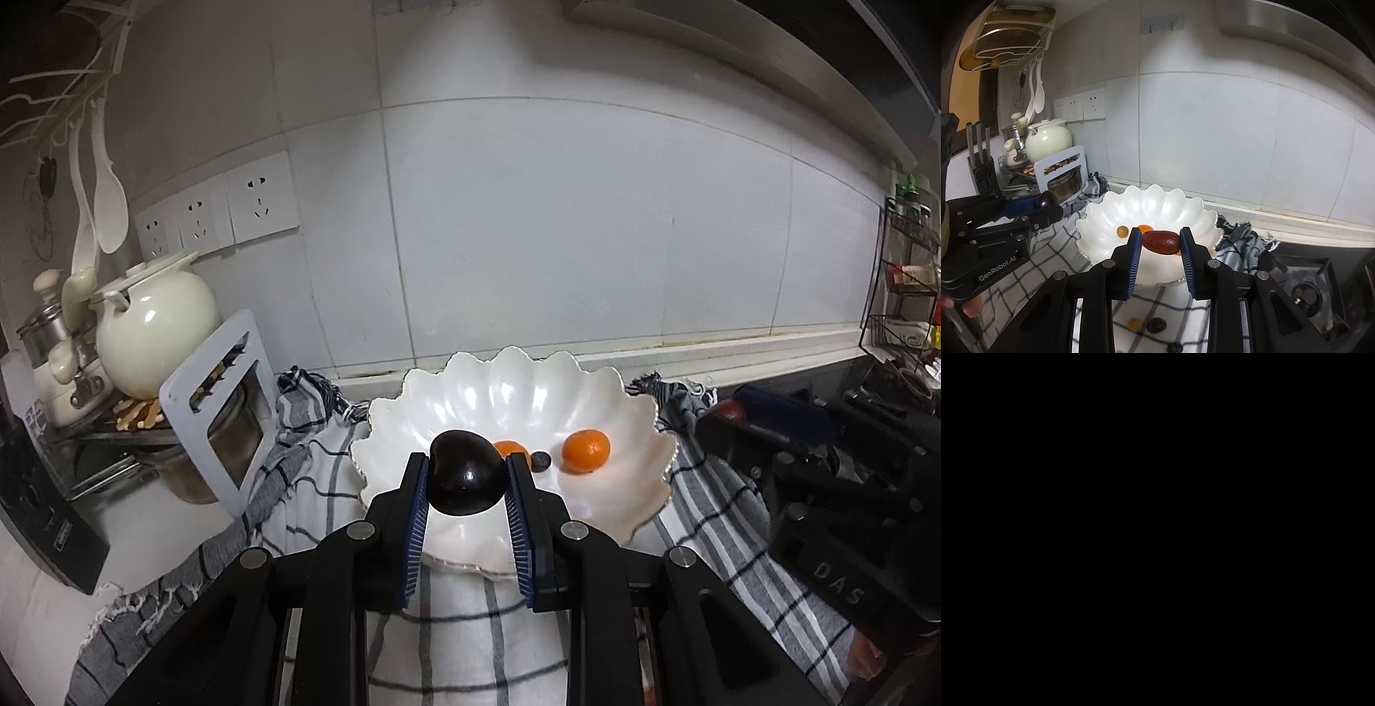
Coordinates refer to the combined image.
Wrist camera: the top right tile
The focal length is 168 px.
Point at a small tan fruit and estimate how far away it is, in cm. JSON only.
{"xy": [1121, 231], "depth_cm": 34.3}
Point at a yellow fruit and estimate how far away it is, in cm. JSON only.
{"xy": [1135, 324], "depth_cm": 17.5}
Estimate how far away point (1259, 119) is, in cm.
29.7
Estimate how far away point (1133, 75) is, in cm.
35.2
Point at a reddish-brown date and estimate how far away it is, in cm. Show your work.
Pixel: (1162, 241)
Opposite edges: (1160, 254), (1161, 230)
Span in pixels = √((1161 - 1160)² + (254 - 230)²) = 24 px
Real span ≈ 1.8 cm
Distance = focal length · real span / span in pixels = 168 · 1.8 / 24 = 12.6 cm
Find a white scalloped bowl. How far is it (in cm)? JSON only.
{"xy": [1104, 217], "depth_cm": 36.4}
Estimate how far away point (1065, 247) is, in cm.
31.6
